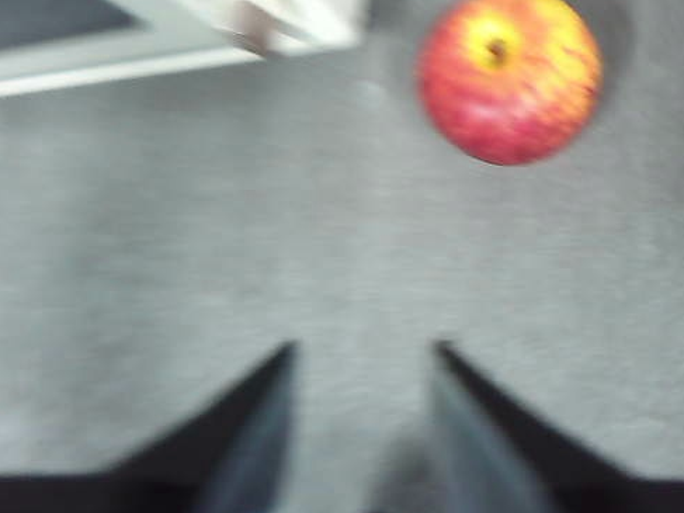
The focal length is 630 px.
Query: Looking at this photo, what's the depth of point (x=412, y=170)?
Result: About 32.8 centimeters.
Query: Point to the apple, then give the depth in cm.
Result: (x=513, y=73), 24.7 centimeters
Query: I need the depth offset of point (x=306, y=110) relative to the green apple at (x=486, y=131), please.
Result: No green apple in view, so I can't say.
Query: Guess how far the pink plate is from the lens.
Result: There isn't a pink plate in this view.
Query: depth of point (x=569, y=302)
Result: About 28.7 centimeters.
